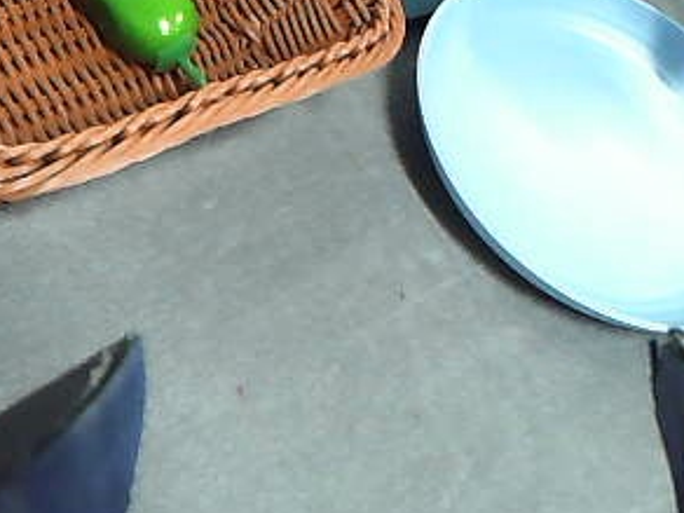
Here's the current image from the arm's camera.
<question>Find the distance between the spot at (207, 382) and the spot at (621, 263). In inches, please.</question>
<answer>7.7 inches</answer>
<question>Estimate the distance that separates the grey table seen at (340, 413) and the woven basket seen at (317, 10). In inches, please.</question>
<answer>6.5 inches</answer>
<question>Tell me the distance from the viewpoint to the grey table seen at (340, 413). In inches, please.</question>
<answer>14.9 inches</answer>
